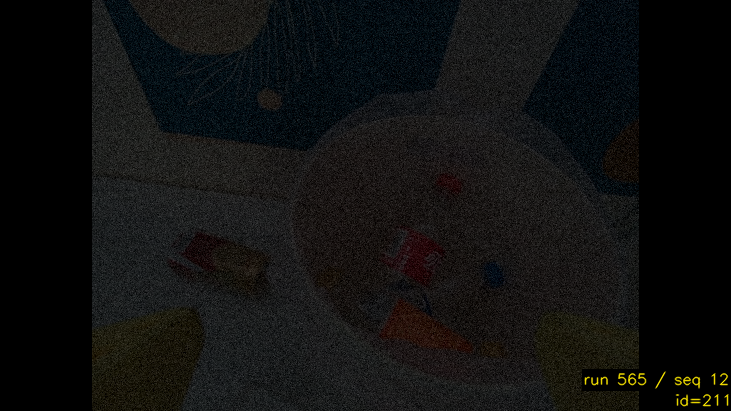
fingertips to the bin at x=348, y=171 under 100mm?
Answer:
no
